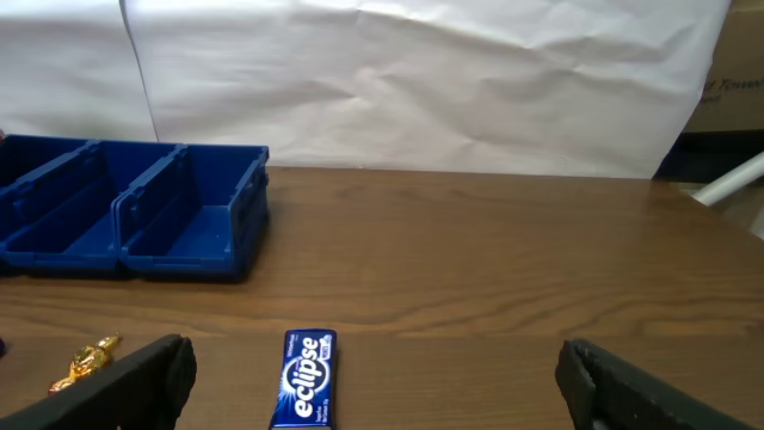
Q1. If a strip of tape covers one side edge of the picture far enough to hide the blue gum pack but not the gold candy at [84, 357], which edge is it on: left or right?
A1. right

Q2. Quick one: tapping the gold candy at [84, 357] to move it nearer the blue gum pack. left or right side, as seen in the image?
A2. left

